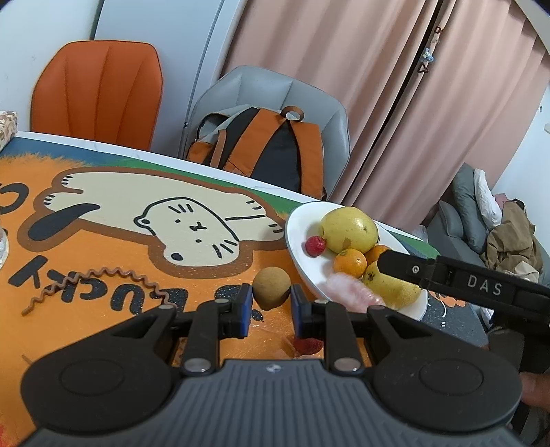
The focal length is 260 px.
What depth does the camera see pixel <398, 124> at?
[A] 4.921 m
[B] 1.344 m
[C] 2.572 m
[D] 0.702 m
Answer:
B
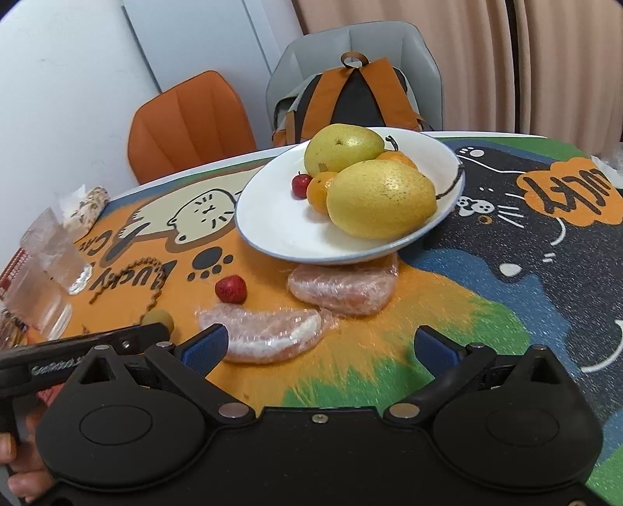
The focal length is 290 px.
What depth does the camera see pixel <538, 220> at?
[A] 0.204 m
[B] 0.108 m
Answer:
A
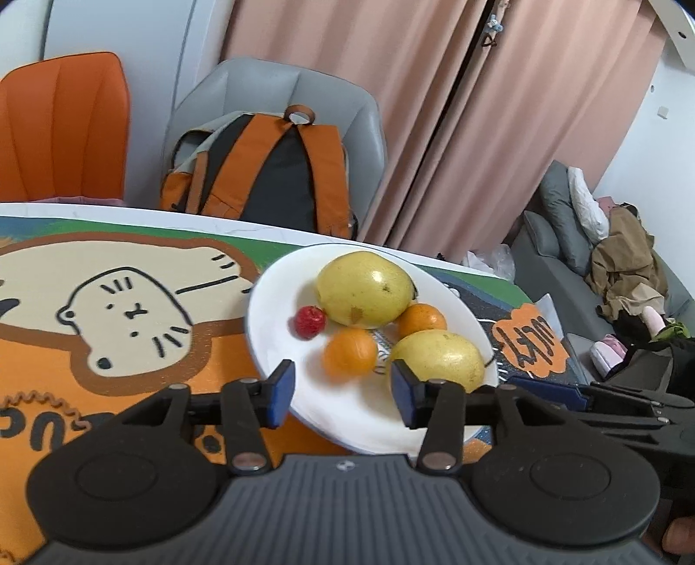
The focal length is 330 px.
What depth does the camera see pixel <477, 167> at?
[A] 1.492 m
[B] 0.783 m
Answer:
A
